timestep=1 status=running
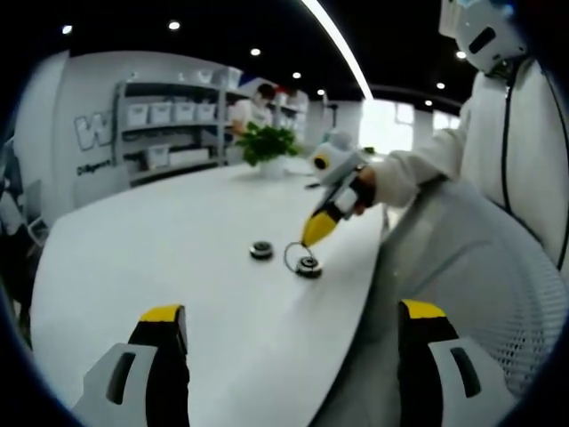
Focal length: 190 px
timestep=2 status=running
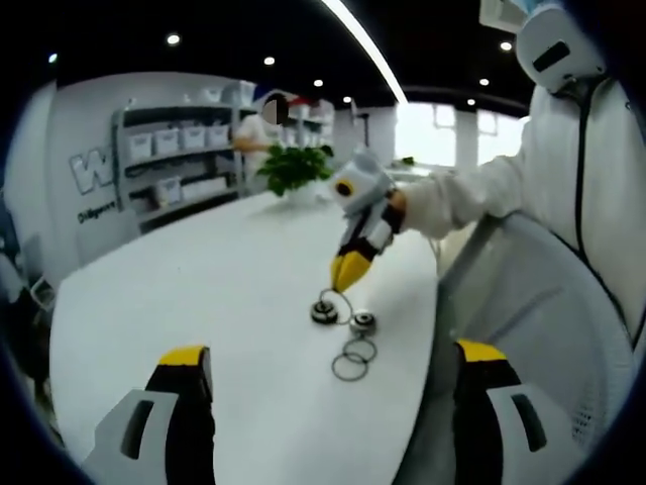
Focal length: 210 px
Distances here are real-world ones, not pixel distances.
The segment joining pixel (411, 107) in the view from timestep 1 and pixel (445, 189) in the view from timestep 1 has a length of 556.3 centimeters.
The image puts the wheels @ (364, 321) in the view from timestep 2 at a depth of 28.4 centimeters.
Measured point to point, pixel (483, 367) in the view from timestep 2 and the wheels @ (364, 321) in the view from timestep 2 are 22.4 centimeters apart.
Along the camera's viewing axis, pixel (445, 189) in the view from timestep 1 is 25.1 centimeters out.
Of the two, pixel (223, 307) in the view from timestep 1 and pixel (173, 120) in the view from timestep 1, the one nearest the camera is pixel (223, 307) in the view from timestep 1.
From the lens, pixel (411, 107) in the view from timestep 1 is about 375.4 centimeters away.
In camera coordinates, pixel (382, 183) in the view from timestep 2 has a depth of 27.0 centimeters.
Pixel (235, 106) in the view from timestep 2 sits 201.4 centimeters from the camera.
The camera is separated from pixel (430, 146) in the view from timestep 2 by 439.0 centimeters.
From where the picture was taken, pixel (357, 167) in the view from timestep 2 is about 27.1 centimeters away.
